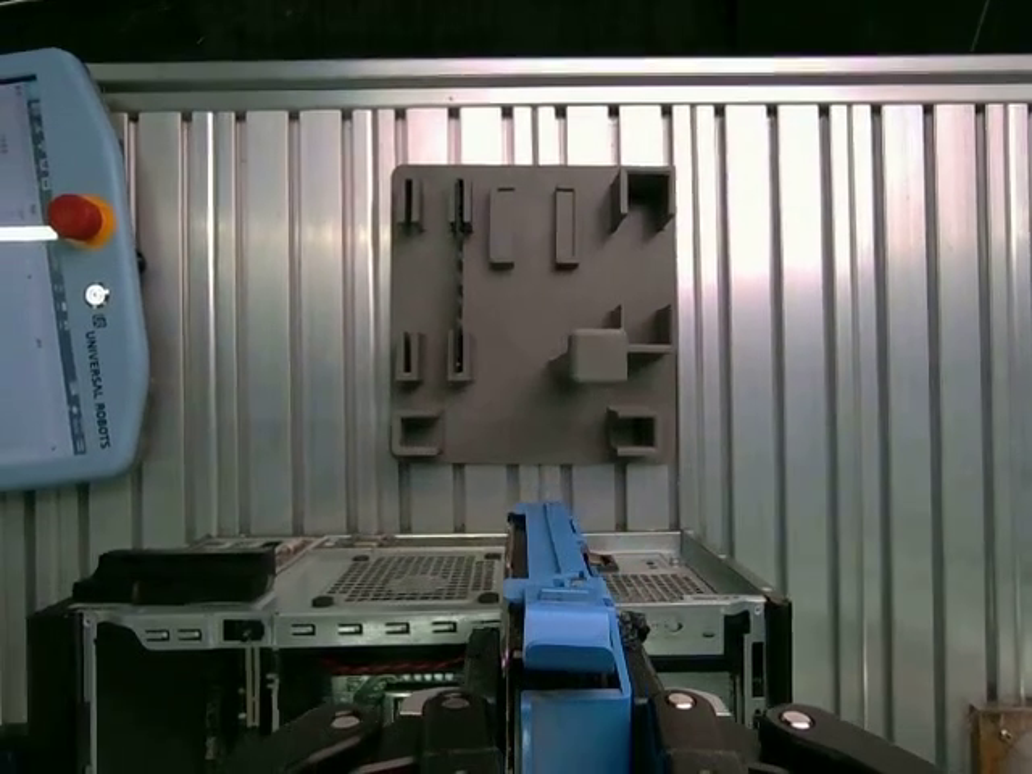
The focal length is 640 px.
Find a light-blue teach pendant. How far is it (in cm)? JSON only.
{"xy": [63, 265], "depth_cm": 42.7}
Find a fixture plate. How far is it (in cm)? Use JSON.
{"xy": [534, 315], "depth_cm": 46.1}
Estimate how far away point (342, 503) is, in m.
0.465
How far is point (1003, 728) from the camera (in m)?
0.461
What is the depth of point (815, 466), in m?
0.472
